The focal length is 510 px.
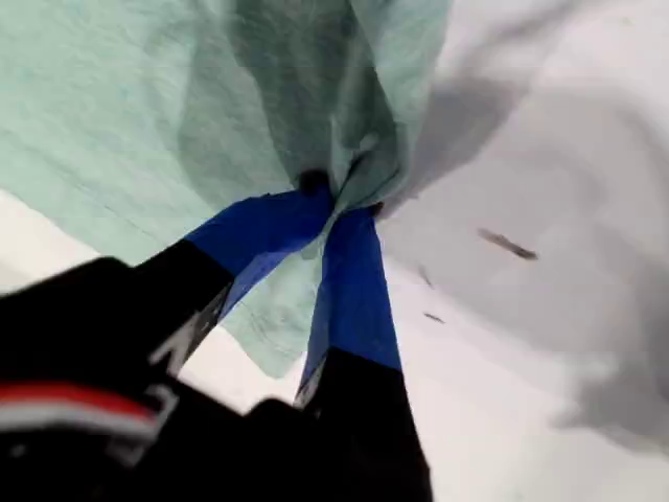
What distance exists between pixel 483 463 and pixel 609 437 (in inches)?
2.51

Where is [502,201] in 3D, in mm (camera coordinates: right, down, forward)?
(55, -16, 165)

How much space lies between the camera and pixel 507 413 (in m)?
0.225

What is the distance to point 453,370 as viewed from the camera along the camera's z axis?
222mm

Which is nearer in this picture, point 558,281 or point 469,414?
point 558,281

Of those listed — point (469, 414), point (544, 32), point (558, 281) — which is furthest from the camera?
point (469, 414)

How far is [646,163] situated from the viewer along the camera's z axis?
14.3cm

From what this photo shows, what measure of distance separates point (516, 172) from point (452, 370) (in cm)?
10.0

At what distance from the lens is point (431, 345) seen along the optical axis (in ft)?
0.713

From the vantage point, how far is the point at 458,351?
214 mm

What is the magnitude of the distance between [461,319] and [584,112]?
3.62 inches

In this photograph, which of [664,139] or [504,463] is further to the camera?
[504,463]

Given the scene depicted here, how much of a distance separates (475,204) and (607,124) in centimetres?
4.4

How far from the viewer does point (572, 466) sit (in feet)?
0.755

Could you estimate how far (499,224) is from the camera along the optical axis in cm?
17.1

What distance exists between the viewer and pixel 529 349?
199 millimetres

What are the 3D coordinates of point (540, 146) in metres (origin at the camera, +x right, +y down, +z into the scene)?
(0.061, -0.030, 0.150)

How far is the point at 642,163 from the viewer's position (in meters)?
0.143

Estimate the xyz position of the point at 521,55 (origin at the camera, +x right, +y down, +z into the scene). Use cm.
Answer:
(5.0, -5.2, 13.7)

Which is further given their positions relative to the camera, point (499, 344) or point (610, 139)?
point (499, 344)

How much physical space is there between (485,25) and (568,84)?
0.027 m

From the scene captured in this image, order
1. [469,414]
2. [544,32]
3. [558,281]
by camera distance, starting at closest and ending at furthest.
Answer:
[544,32]
[558,281]
[469,414]

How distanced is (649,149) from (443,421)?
154 mm
